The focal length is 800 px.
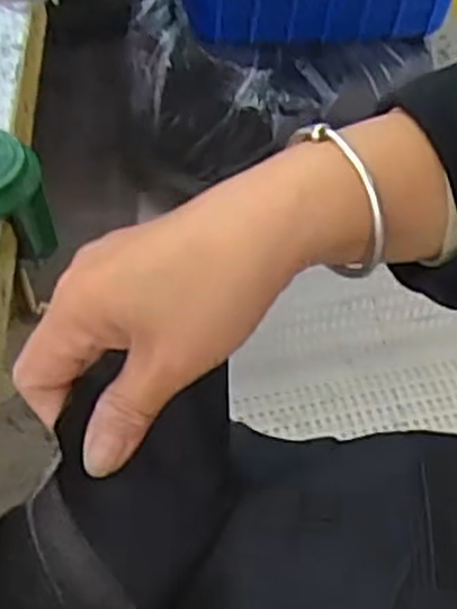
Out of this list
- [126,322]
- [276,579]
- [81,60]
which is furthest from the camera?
[81,60]

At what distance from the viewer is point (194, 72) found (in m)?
1.179

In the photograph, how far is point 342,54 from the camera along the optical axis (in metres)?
1.245

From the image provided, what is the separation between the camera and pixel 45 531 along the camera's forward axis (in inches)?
11.99

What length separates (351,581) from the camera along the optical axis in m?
0.332

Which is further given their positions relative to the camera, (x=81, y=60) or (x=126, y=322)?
(x=81, y=60)

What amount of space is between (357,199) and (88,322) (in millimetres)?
108

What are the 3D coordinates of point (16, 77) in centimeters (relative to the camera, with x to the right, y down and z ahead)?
(-13.4, -14.3, 49.7)

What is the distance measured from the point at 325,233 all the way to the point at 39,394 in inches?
5.11

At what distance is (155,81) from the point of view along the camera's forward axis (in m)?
1.236

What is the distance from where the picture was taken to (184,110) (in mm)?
1221

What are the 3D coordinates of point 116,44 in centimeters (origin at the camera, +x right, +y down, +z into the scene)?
(-24.0, -55.2, 169.0)

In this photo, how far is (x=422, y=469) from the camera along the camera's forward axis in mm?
363

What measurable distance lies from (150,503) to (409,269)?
0.147 metres

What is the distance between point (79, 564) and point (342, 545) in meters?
0.110

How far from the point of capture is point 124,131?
1.719 meters

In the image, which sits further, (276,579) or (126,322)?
(276,579)

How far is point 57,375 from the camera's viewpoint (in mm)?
313

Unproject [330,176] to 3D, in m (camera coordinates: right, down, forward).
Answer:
(0.037, -0.046, 0.290)

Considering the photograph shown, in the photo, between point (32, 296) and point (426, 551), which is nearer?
point (426, 551)

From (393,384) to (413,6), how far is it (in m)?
0.563

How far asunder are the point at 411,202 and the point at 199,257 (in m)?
0.083

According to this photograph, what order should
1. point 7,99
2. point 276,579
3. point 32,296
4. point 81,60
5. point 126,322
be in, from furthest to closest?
1. point 81,60
2. point 32,296
3. point 7,99
4. point 276,579
5. point 126,322
